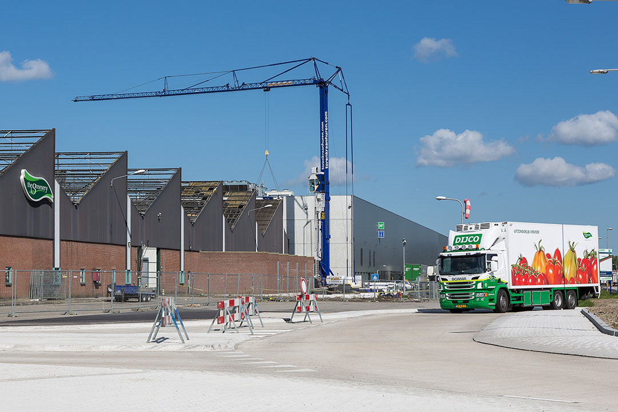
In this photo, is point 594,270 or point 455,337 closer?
point 455,337

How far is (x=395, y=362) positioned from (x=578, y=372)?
3567 millimetres

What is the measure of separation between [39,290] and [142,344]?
22.3 meters

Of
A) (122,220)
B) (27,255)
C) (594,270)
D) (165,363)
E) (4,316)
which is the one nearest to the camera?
(165,363)

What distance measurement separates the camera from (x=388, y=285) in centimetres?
6938

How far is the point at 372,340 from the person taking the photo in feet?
65.9

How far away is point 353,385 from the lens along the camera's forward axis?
36.1 feet

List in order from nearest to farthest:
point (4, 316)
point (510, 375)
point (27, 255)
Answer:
1. point (510, 375)
2. point (4, 316)
3. point (27, 255)

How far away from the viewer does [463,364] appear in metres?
13.9

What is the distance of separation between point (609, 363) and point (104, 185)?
4741 centimetres

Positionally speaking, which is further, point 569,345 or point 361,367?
point 569,345

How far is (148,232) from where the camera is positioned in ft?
203

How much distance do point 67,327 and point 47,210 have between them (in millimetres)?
25537

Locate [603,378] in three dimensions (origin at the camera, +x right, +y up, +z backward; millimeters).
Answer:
(4804, -2810, -11695)

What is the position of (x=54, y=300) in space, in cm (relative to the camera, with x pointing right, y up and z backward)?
(-1337, -498, -3775)

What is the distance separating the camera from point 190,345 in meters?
17.9

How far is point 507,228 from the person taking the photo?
32.6 m

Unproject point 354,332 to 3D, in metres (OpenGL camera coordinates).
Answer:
(1.46, -4.06, -22.98)

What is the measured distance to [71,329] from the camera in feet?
80.0

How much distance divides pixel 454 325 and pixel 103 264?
36.6 meters

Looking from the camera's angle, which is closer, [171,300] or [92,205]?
[171,300]

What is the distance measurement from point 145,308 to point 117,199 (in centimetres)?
2196

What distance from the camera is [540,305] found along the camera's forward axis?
34.7 meters
